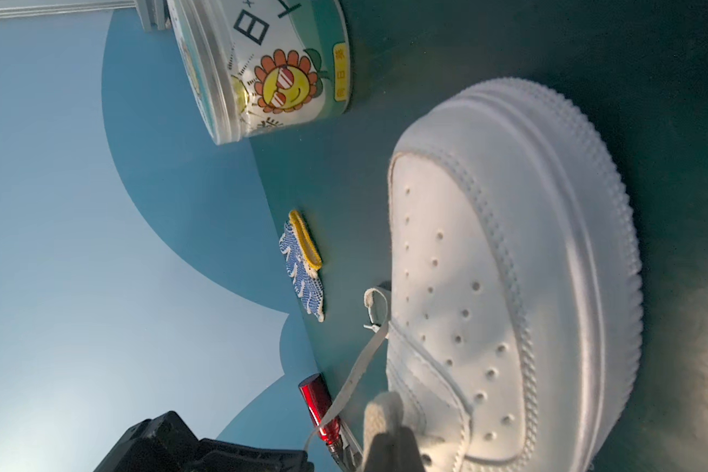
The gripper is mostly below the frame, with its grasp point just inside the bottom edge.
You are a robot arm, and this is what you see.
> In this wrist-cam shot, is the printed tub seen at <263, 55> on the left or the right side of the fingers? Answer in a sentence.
To center on the printed tub seen at <263, 55>, the arm must translate left.
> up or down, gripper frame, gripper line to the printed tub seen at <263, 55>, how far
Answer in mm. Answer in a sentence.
In gripper coordinates, the vertical delta from the gripper's pointing axis to the printed tub seen at <263, 55> is 82 mm up.
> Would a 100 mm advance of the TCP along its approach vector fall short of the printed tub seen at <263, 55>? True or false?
True
